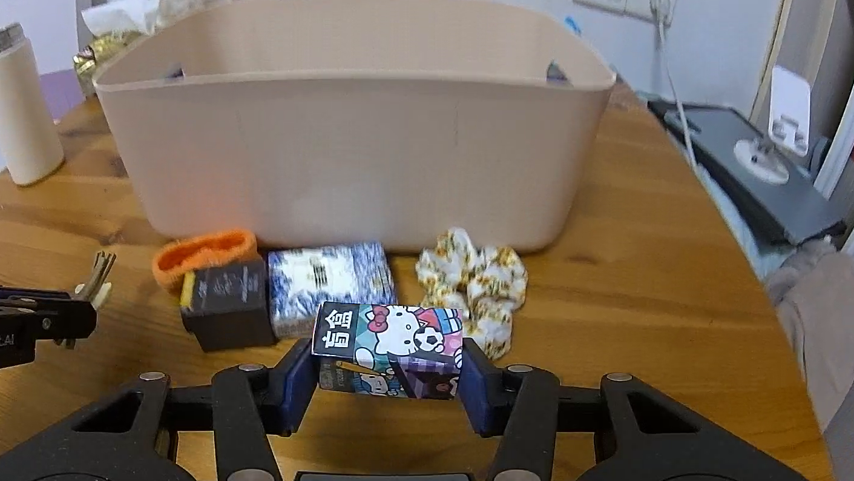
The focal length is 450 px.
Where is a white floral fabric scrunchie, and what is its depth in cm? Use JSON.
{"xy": [475, 286], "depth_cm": 22.4}
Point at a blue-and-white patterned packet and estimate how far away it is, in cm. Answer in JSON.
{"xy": [330, 289], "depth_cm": 22.2}
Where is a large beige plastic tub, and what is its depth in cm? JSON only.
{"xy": [354, 135], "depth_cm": 20.4}
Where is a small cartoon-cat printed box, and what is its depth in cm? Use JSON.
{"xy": [387, 350], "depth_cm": 12.9}
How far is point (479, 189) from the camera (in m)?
0.227
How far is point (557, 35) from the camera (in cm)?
29.4
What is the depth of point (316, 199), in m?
0.233
